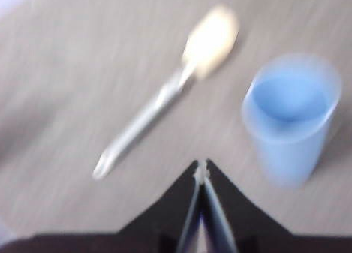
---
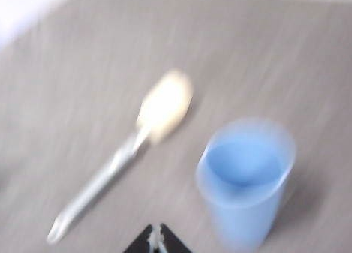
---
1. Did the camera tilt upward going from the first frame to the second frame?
Yes.
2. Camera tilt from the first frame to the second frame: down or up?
Up.
